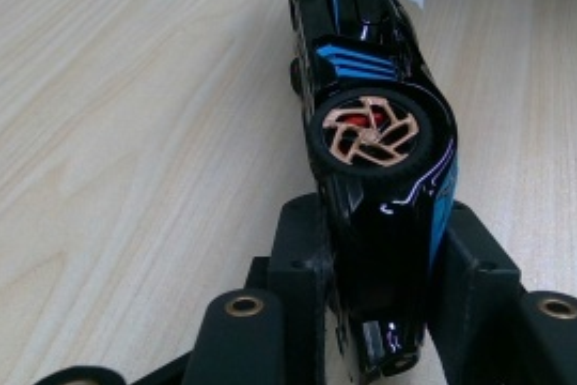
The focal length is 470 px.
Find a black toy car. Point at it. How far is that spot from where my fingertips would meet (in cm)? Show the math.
Where the fingertips would meet: pixel (370, 232), depth ≈ 11.4 cm
Black toy car: pixel (379, 129), depth ≈ 7.0 cm
Ahead = object depth - fingertip depth = 7.0 - 11.4 = -4.4 cm
Right of the fingertips ≈ -0.2 cm
Down from the fingertips ≈ -1.8 cm
Straight-line distance = sqrt(ahead^2 + right^2 + down^2) = sqrt((-4.4)^2 + (-0.2)^2 + (-1.8)^2) = 4.8 cm
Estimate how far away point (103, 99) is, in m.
0.180
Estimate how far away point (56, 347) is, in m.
0.125
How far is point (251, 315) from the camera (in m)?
0.066
